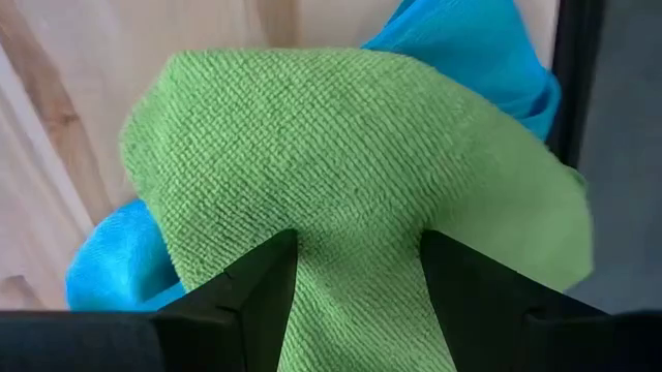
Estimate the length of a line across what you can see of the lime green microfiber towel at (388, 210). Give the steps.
Physical size ≈ 16.2 cm
Endpoints: (150, 210), (589, 210)
Size in pixels = 589 - 150 = 439 px
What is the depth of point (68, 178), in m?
0.15
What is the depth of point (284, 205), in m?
0.10
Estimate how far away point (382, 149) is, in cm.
9.9
